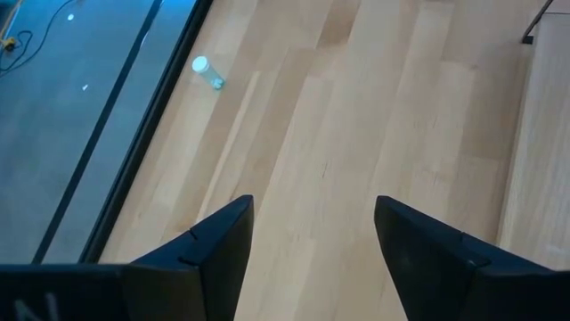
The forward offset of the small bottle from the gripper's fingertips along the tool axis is 0.373 m.
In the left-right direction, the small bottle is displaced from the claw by 0.143 m left.
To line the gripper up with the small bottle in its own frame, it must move 0.042 m up.
